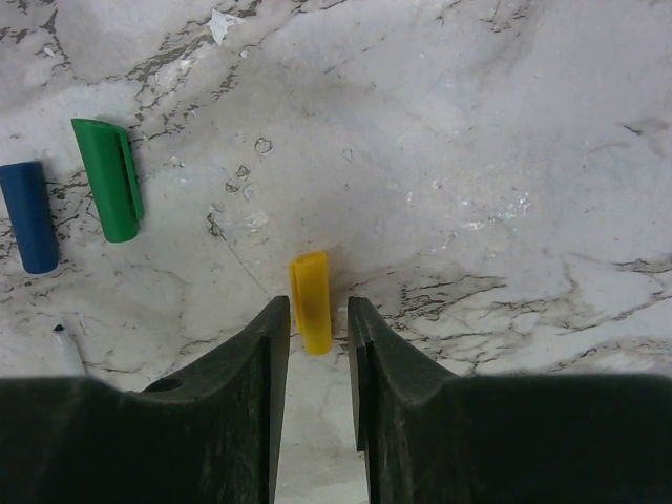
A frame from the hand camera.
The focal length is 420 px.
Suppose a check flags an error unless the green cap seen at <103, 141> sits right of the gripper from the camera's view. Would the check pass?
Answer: No
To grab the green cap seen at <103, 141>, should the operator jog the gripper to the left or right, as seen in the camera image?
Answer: Left
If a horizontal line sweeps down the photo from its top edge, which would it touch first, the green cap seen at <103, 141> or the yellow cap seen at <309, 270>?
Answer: The green cap
